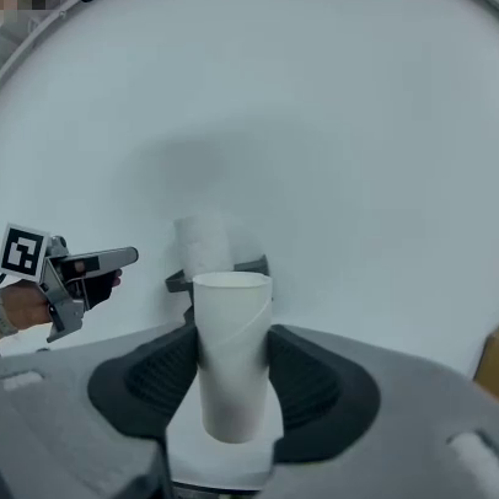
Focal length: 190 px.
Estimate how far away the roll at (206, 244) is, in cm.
31.1
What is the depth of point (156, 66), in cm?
35.8
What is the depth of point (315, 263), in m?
0.33
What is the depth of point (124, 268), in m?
0.40
